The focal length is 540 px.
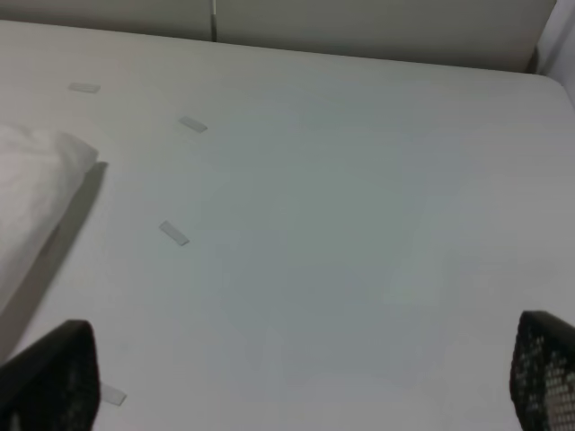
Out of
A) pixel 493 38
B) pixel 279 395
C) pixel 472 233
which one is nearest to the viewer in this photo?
pixel 279 395

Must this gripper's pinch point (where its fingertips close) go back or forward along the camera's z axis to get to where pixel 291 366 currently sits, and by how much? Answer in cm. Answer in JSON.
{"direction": "forward", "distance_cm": 25.3}

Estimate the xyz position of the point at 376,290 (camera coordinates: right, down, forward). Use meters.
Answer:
(0.071, 0.056, 0.425)

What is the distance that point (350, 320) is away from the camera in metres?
0.40

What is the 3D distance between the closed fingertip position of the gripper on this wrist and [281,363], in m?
0.26

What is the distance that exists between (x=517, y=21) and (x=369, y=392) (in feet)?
1.66

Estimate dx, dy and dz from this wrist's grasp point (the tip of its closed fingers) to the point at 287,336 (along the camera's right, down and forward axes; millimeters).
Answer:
(-3, 54, 270)

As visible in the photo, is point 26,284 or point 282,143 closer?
point 26,284

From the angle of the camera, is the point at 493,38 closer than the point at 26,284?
No

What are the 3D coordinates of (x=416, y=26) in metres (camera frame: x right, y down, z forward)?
(0.158, -0.233, 0.660)

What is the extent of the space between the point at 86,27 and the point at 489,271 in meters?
0.55

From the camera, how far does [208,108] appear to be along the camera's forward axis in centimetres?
57.6

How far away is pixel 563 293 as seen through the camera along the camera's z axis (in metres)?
0.44

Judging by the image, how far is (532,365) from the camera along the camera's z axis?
11.2 cm

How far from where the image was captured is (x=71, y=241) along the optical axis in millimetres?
421

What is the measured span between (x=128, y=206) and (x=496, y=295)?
30.7 centimetres

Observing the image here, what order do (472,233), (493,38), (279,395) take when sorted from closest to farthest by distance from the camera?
1. (279,395)
2. (472,233)
3. (493,38)

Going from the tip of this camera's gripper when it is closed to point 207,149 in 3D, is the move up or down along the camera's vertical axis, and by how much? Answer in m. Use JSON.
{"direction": "up", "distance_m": 0.099}

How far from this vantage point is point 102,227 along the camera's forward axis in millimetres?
433

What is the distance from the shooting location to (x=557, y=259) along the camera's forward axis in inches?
18.19

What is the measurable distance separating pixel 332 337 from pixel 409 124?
285mm

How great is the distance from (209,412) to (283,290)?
11.0 centimetres

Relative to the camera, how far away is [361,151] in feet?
1.79

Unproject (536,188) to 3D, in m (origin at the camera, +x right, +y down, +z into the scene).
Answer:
(0.241, -0.030, 0.525)

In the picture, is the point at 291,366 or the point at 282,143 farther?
the point at 282,143

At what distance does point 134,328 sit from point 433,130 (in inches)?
14.60

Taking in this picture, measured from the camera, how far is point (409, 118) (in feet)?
1.93
